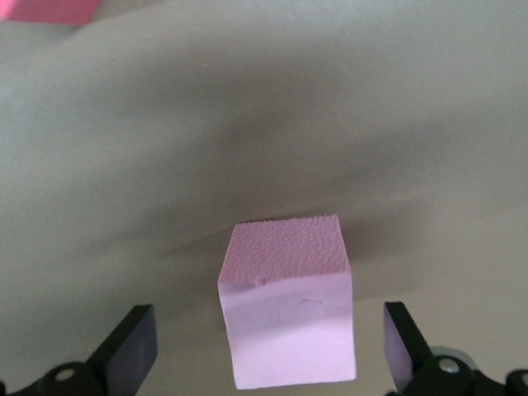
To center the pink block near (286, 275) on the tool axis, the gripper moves 6 mm to the right and 10 mm up.
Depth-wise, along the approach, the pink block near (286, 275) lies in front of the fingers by 9 mm.
